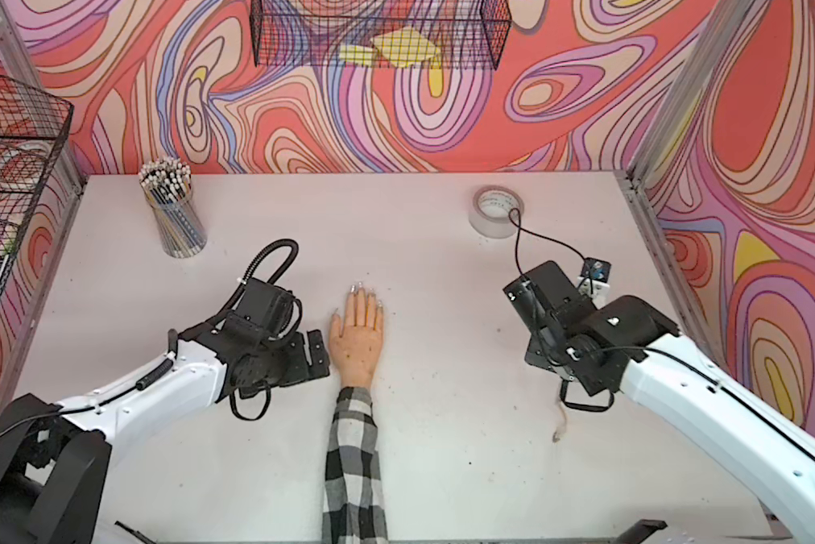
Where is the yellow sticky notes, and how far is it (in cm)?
(407, 47), 93.1 cm
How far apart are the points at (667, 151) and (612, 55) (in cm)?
25.9
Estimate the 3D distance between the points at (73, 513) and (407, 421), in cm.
57.3
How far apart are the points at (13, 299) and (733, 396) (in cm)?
104.6
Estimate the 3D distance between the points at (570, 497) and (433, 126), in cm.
70.0
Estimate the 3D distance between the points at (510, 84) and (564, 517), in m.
0.740
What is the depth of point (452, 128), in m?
1.190
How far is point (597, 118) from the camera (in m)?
1.175
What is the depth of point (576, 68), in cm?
108.2
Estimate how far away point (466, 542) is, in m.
0.819
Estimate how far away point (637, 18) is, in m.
1.015
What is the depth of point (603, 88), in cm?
112.3
